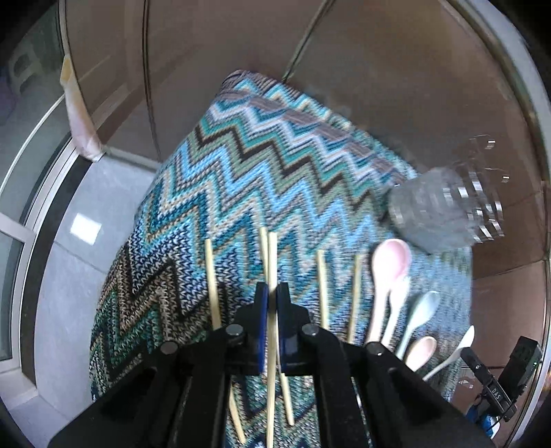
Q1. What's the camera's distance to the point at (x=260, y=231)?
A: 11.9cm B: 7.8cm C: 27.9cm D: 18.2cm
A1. D

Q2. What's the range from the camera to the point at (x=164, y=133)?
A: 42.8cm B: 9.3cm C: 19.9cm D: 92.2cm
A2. A

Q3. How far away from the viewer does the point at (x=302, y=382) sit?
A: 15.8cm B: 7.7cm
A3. A

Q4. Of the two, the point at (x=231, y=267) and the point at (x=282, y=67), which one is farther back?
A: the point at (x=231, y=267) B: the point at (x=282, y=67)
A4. B

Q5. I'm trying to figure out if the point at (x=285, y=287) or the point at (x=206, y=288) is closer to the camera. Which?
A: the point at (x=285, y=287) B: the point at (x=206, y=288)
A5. A

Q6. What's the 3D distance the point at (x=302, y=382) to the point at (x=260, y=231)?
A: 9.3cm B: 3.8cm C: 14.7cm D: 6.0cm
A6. C

